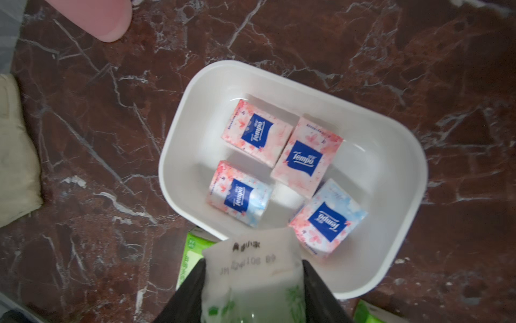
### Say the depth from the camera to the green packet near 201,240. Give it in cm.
23.2 centimetres

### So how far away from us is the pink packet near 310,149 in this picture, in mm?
203 millimetres

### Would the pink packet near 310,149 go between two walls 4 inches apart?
Yes

